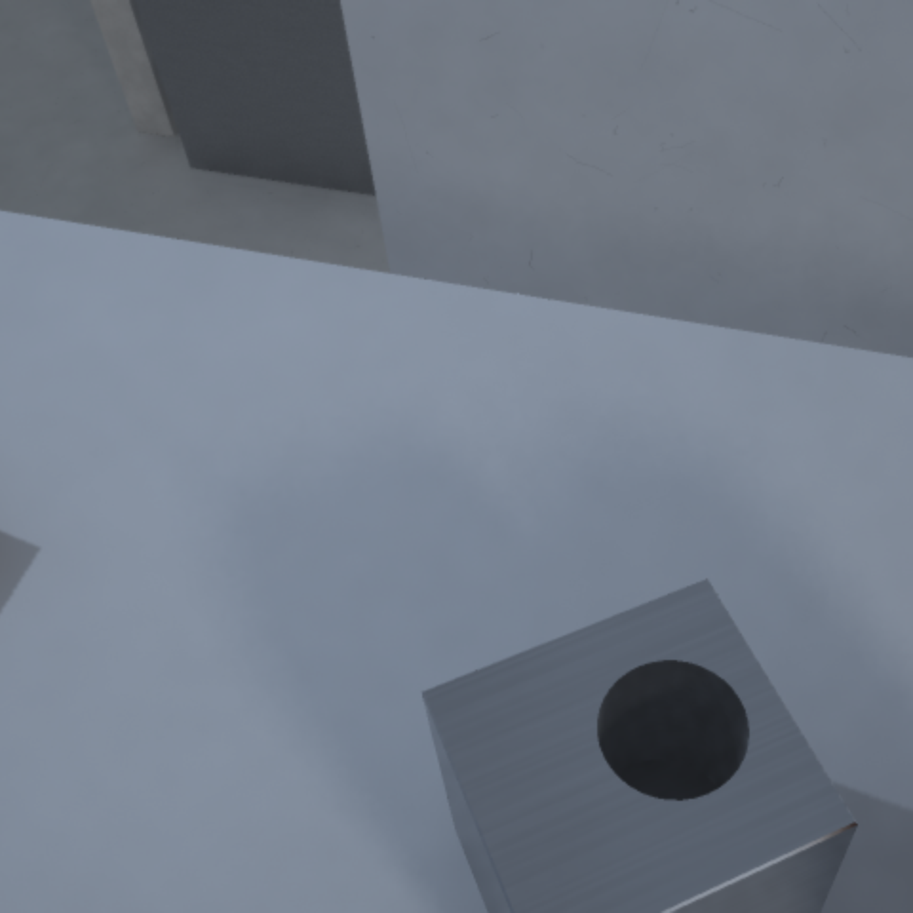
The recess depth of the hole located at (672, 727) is 4.5 cm.
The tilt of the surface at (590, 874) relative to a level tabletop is 0°.
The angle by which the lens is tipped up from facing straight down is 39°.
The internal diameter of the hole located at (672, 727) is 2.8 cm.
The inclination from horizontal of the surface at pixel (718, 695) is 90°.
